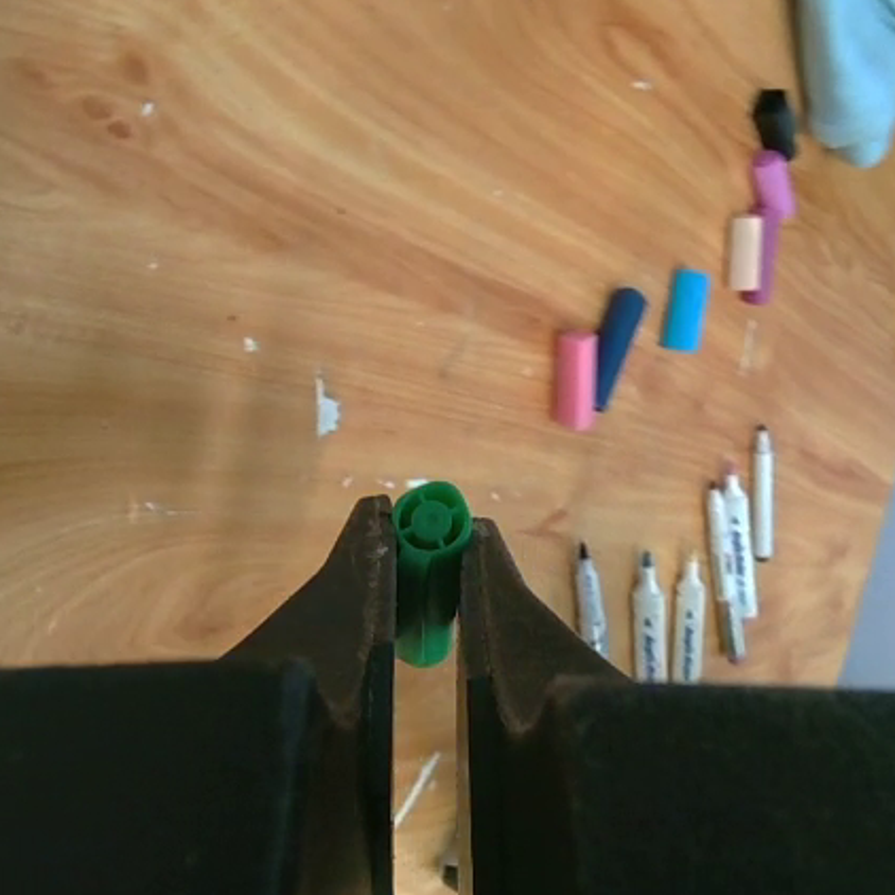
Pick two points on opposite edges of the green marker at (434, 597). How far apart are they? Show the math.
True span ~ 2.7 cm
Edge pixels: (431, 482), (437, 662)
Span in pixels = sqrt((437 - 431)**2 + (662 - 482)**2) = 180 px
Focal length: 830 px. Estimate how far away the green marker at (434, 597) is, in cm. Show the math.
Depth = focal length * true span / span in pixels = 830 * 2.7 / 180 = 12.4 cm
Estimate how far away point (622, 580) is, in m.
0.339
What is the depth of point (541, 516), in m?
0.283
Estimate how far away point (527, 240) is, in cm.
24.4
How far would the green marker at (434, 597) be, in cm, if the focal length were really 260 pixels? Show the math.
Depth = focal length * true span / span in pixels = 260 * 2.7 / 180 = 3.9 cm
